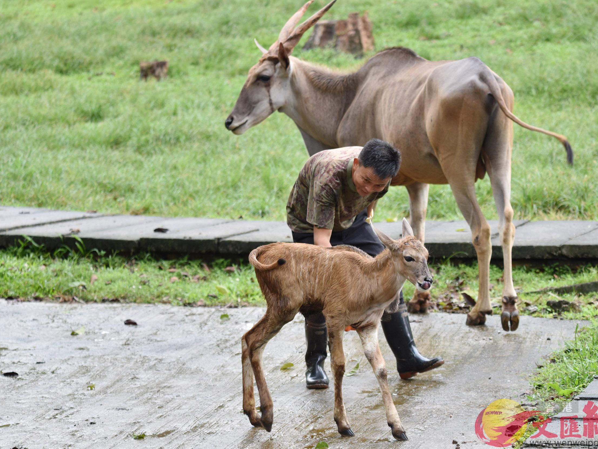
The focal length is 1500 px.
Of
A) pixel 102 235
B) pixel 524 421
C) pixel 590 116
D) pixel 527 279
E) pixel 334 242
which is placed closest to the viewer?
pixel 524 421

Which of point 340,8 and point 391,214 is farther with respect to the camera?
point 340,8

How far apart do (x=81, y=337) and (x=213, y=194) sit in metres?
7.69

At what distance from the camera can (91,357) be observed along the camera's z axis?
9.89m

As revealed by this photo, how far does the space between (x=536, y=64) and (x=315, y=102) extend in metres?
11.1

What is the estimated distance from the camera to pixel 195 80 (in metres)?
28.3

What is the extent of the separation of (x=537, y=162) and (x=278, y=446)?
11016 mm

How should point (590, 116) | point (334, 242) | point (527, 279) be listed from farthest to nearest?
point (590, 116) → point (527, 279) → point (334, 242)

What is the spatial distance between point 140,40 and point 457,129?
2398 centimetres

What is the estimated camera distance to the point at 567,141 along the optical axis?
33.8ft

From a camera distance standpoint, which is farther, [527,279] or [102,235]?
[102,235]

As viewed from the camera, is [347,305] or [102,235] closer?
[347,305]

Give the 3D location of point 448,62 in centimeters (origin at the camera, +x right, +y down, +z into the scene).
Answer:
(118, -128, 1185)

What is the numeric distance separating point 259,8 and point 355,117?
2318 centimetres

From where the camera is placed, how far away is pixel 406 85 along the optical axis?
12.0 m

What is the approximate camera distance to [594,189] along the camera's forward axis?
15.4m

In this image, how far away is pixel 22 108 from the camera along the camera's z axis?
2523cm

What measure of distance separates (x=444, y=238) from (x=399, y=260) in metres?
6.42

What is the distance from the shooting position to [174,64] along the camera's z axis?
30.0 meters

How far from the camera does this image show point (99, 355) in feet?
32.7

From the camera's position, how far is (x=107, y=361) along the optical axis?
9747 mm

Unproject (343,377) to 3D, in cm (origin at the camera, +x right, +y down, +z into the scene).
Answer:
(27, 91, 897)

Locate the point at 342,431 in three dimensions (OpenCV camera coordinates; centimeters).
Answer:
(21, 100, 722)
